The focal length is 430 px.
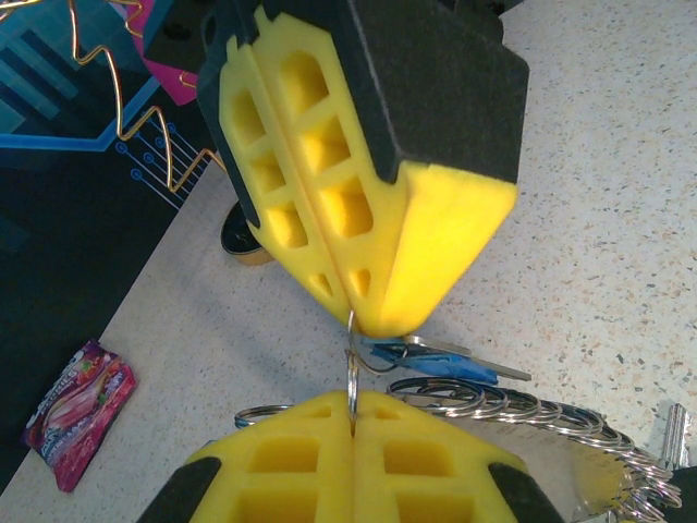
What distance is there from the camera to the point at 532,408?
0.110 meters

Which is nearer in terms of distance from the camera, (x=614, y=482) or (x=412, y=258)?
(x=412, y=258)

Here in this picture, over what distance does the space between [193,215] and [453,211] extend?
63.7 cm

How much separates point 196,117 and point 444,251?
0.764 meters

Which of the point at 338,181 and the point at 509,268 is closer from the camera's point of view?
the point at 338,181

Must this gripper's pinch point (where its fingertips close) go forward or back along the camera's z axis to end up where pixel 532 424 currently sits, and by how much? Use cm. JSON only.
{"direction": "forward", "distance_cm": 1.9}

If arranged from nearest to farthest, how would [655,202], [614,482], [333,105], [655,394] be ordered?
[333,105] → [614,482] → [655,394] → [655,202]

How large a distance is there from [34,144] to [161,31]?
578mm

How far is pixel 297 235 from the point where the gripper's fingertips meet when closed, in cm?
4.2

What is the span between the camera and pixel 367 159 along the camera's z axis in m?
0.068

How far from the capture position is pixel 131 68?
66.2cm

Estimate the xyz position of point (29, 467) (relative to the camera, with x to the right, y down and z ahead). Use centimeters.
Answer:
(-35.8, 23.3, 47.2)

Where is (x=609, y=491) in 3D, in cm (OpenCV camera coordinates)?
(9.9, 8.7, 15.8)

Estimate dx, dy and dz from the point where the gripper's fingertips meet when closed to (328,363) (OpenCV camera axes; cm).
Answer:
(-1.7, 4.6, 23.9)

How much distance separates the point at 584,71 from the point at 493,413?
0.380 metres

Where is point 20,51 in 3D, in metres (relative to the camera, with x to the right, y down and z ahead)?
(-0.424, -0.270, 0.542)

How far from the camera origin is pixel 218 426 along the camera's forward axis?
356 millimetres

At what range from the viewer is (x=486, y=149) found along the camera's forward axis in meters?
0.079

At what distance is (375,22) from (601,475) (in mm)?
162

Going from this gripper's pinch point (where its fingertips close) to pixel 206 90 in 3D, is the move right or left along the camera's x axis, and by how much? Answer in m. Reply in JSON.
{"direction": "left", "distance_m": 0.033}

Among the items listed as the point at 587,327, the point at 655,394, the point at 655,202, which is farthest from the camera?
the point at 655,202

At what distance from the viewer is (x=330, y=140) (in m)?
0.077

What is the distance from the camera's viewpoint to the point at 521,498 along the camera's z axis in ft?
0.185

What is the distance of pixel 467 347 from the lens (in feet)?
0.911

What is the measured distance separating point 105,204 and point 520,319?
1.911ft

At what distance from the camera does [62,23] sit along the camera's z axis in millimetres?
588
